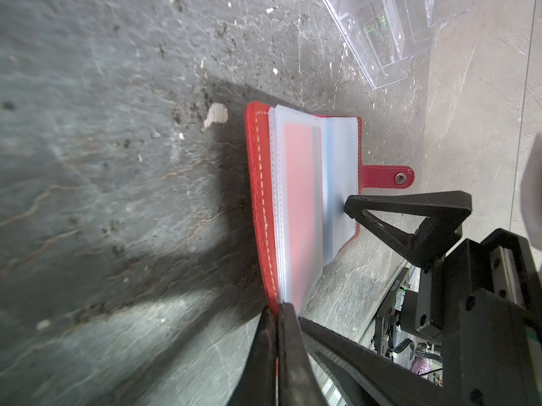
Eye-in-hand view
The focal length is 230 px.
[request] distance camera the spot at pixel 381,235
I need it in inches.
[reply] 7.2 in
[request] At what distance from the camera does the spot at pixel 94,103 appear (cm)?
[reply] 6.3 cm
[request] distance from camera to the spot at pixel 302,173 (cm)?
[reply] 10.9 cm
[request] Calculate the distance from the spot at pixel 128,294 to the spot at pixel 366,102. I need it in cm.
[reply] 23.5 cm
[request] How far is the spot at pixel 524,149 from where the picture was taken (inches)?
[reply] 18.8 in
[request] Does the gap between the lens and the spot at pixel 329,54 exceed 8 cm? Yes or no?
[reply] yes
